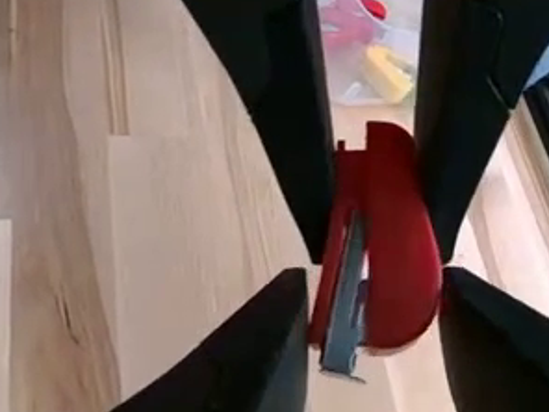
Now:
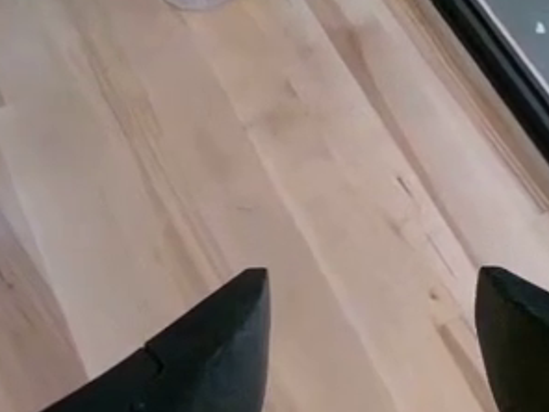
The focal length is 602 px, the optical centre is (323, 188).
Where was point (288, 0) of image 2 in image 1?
hidden
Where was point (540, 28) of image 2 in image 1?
out of view
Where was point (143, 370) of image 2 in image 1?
on the gripper
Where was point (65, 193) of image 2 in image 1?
[162, 252]
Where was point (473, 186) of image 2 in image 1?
out of view
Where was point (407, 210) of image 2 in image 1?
hidden
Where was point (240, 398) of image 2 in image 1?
on the gripper
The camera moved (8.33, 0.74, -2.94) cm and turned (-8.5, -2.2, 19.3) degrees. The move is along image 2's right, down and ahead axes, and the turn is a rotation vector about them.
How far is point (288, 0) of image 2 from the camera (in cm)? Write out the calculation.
Match in image 1: hidden, so can't triangulate
Estimated depth ≈ 43.3 cm
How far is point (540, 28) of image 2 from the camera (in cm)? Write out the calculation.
Match in image 1: out of view, so can't triangulate
Estimated depth ≈ 171.0 cm
